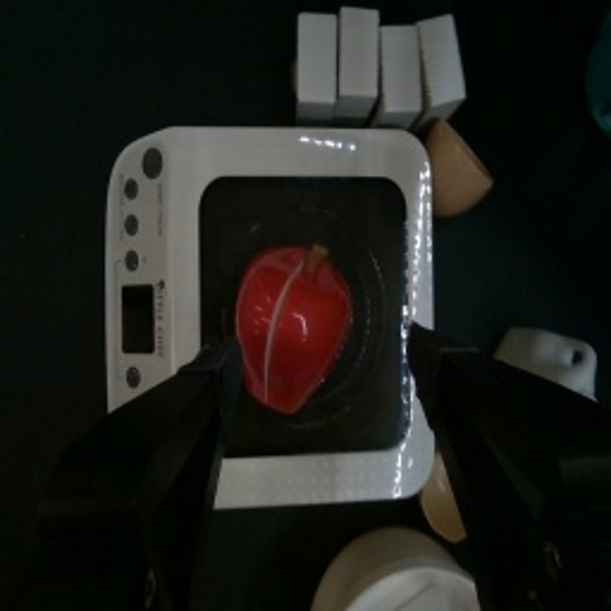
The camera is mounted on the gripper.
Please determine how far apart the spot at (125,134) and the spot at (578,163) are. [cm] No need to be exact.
Estimated: 30 cm.
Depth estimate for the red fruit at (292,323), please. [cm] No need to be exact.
Close to 17 cm.
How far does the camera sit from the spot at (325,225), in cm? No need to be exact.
The spot at (325,225) sits about 20 cm away.
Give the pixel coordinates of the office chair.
There isn't an office chair in this view.
